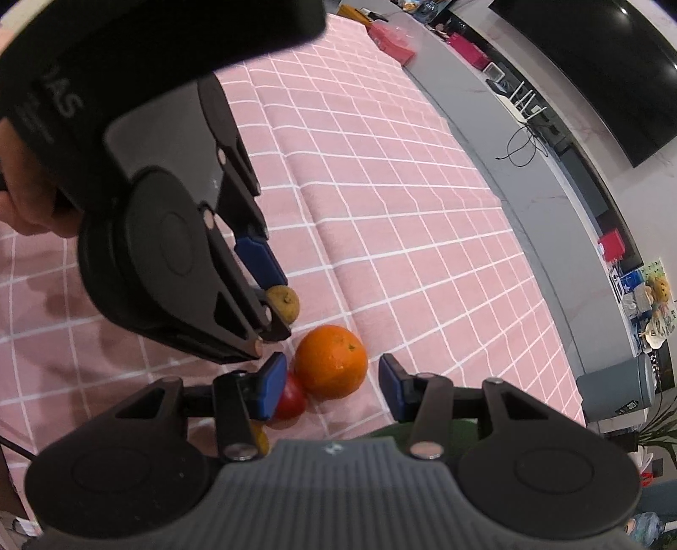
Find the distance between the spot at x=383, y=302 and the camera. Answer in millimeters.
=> 255 millimeters.
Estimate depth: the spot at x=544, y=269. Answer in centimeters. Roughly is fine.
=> 132 centimeters.
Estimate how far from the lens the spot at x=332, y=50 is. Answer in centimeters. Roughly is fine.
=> 43 centimeters.
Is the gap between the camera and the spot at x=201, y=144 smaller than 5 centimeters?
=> No.
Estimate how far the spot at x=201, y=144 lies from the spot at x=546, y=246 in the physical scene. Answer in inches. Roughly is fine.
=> 63 inches.
